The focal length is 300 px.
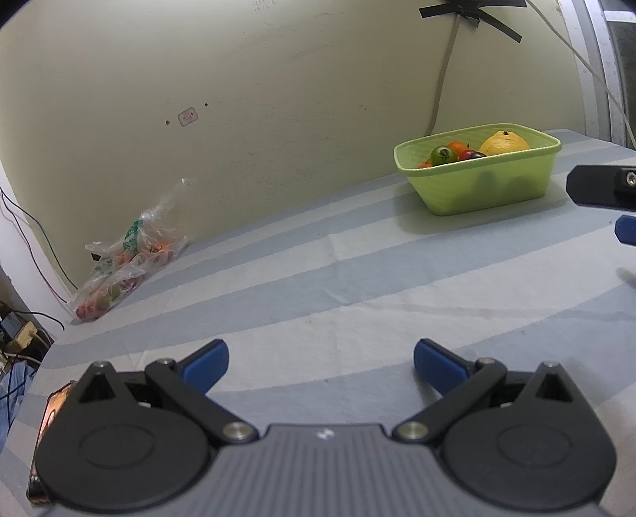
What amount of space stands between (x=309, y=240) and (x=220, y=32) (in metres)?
0.374

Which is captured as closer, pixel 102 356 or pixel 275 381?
pixel 275 381

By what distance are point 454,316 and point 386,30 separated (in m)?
0.437

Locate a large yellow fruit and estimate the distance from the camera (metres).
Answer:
(504, 143), 0.221 metres

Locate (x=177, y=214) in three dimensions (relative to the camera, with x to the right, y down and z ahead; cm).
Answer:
(-27.4, -10.9, 49.7)

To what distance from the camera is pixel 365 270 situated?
24.1cm

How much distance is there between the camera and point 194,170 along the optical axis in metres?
0.458

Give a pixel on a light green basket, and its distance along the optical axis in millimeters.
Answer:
(489, 186), 229 millimeters

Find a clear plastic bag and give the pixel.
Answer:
(127,259)

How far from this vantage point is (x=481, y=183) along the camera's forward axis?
22.9cm

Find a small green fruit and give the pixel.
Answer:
(443, 154)

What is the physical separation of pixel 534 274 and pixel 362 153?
36.0cm

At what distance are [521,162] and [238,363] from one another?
287 millimetres

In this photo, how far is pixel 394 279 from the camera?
218mm

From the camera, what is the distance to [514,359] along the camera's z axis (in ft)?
0.413

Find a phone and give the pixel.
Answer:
(53,405)

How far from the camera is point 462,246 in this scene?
0.218 metres

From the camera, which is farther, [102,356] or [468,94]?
[468,94]

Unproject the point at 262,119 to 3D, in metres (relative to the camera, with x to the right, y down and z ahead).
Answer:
(-0.098, -0.243, 0.419)

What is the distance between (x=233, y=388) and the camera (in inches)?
7.25

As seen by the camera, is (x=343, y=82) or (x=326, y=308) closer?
(x=326, y=308)

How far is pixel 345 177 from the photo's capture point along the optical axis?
0.475 metres
